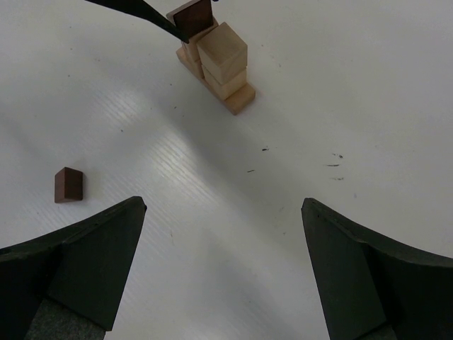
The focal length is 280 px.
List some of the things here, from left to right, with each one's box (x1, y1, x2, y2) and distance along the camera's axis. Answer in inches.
dark brown wooden block: [55, 167, 84, 203], 10.3 in
light wooden cube: [197, 23, 248, 84], 8.5 in
light wooden cube: [202, 64, 247, 100], 10.0 in

